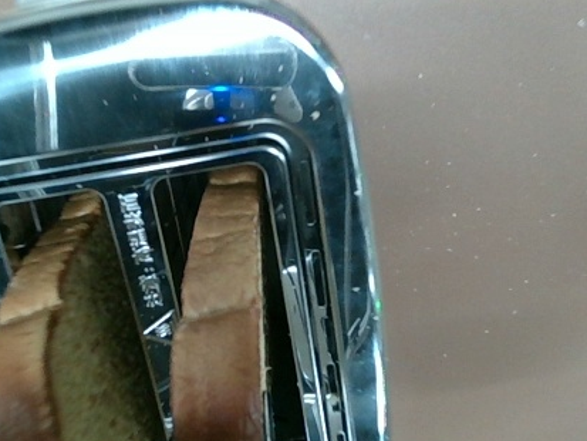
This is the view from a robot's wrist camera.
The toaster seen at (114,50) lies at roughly 15.4 centimetres from the camera.
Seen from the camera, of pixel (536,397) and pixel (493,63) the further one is pixel (536,397).
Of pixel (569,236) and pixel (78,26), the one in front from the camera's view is pixel (78,26).
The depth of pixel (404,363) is 41.7 centimetres.
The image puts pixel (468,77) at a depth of 35.5 centimetres.
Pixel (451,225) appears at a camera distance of 38.6 centimetres.
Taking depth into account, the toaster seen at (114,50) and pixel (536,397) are 41.6 centimetres apart.
